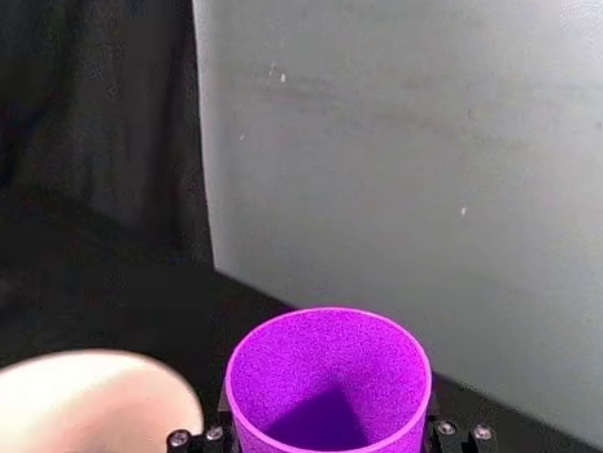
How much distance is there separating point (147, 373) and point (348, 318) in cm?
18.2

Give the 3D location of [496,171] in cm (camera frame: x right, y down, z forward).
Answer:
(24.9, -7.0, 65.6)

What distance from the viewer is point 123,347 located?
0.444 metres

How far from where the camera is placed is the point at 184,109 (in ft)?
2.769

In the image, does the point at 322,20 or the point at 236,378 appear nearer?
the point at 236,378

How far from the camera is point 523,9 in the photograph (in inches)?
23.04

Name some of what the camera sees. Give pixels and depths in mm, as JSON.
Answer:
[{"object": "dark curtain", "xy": [33, 64], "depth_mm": 790}]

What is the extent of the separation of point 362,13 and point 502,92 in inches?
8.90

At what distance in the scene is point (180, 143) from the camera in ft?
2.819

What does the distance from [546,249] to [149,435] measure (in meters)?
0.534

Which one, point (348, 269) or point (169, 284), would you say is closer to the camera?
point (169, 284)

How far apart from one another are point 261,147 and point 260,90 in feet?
0.321

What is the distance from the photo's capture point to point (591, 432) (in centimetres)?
67.8

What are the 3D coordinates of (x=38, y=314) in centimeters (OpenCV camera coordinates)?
(-25.2, 8.4, 48.3)

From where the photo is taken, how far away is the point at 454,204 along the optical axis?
2.305ft

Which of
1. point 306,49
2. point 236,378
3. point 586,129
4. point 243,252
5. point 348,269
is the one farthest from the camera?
point 243,252

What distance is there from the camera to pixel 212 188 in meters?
0.998

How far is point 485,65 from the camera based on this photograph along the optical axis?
628mm
